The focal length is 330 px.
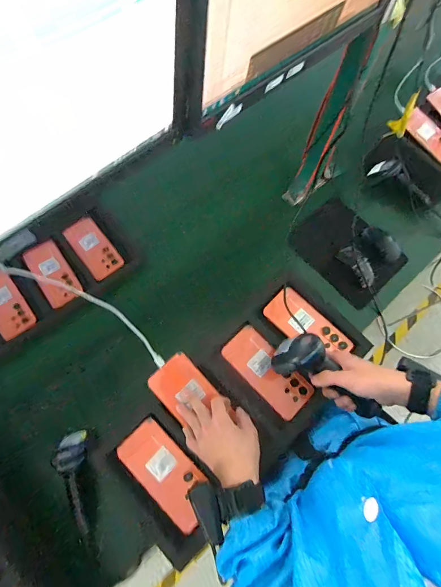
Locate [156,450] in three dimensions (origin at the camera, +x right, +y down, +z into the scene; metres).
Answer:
(-0.109, 0.267, 0.565)

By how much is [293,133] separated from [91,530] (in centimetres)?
96.9

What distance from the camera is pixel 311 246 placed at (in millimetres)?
849

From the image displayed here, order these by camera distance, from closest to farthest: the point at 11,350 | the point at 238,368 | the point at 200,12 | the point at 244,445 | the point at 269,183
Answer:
the point at 200,12, the point at 244,445, the point at 238,368, the point at 11,350, the point at 269,183

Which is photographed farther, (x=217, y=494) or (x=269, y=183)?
(x=269, y=183)

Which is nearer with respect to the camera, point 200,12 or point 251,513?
point 200,12

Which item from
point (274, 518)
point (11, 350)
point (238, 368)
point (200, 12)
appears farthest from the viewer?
point (11, 350)

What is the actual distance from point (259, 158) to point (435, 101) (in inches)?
22.28

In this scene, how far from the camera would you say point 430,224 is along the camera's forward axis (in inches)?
36.04

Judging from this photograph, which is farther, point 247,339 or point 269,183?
point 269,183

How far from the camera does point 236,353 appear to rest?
0.617 m

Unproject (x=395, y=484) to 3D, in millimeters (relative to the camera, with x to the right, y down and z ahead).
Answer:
(173, 190, 329)

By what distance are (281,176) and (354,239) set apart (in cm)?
25.0

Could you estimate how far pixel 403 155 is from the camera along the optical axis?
868 mm

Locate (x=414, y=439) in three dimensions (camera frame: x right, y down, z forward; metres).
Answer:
(0.223, 0.168, 0.380)

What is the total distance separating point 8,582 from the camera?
0.535 meters

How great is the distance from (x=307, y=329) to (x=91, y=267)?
0.533m

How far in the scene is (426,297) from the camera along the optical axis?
155.5 centimetres

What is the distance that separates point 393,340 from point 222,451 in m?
1.391

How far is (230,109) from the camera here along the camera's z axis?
422 millimetres

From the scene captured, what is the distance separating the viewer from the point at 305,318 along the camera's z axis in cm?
65.6

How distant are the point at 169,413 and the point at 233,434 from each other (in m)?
0.139

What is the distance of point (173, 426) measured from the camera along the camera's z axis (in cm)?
56.9
